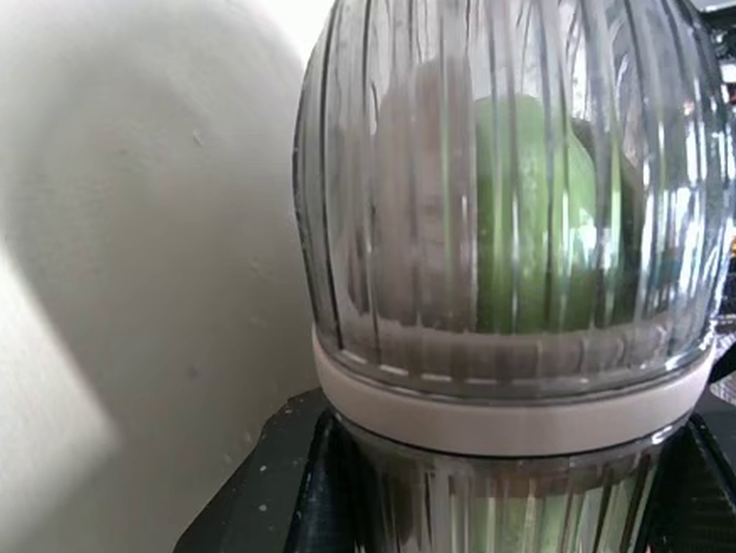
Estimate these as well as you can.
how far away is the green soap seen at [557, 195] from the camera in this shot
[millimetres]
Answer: 57 mm, roughly.
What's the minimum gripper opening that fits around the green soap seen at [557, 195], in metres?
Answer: Close to 0.010 m.
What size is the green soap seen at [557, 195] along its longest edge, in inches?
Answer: I'd guess 0.8 in.
